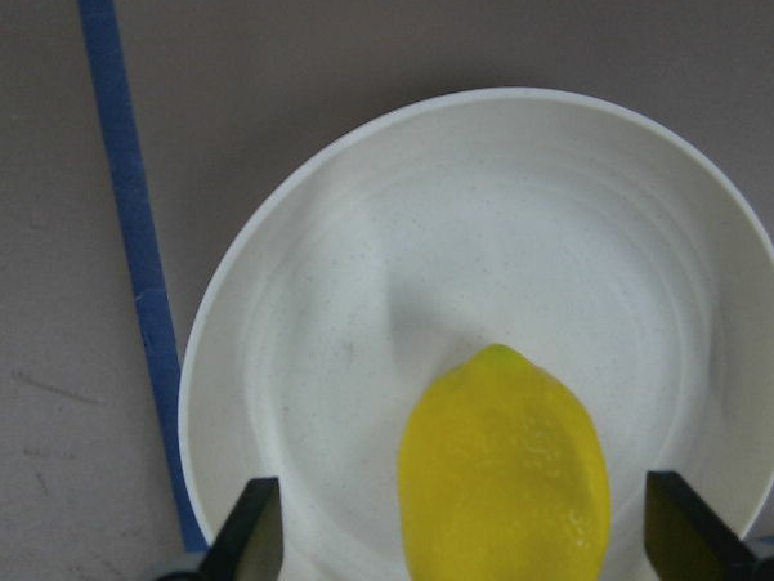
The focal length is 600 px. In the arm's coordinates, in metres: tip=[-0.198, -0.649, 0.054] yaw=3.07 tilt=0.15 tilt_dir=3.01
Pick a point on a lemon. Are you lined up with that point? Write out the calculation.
Lemon: pixel (505, 485)
Going straight down, the gripper lands at: (458, 487)
Gap right in the image ≈ 0.010 m
Gap up in the image ≈ 0.005 m
Image right, in the arm's axes = (cos(yaw), sin(yaw)) = (cos(3.07), sin(3.07)) = (-0.997, 0.072)
Image up, in the arm's axes = (-sin(yaw), cos(yaw)) = (-0.072, -0.997)
Move = gap right * image right + gap up * image up = 0.010 * (-0.997, 0.072) + 0.005 * (-0.072, -0.997) = (-0.010, -0.004) m
Goal = tip + move = (-0.198, -0.649) + (-0.010, -0.004) = (-0.208, -0.653) m
Distance to move = sqrt((-0.010)^2 + (-0.004)^2) = 0.011 m
Lined up (within 0.02 m)? 0.011 < 0.02, so yes
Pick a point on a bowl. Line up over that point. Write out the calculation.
Bowl: pixel (545, 223)
Going straight down, the gripper lands at: (458, 487)
Gap right in the image ≈ 0.039 m
Gap up in the image ≈ 0.068 m
Image right, in the arm's axes = (cos(yaw), sin(yaw)) = (cos(3.07), sin(3.07)) = (-0.997, 0.072)
Image up, in the arm's axes = (-sin(yaw), cos(yaw)) = (-0.072, -0.997)
Move = gap right * image right + gap up * image up = 0.039 * (-0.997, 0.072) + 0.068 * (-0.072, -0.997) = (-0.044, -0.065) m
Goal = tip + move = (-0.198, -0.649) + (-0.044, -0.065) = (-0.242, -0.714) m
Distance to move = sqrt((-0.044)^2 + (-0.065)^2) = 0.078 m
Lined up before moving (within 0.02 m)? 0.078 >= 0.02, so no
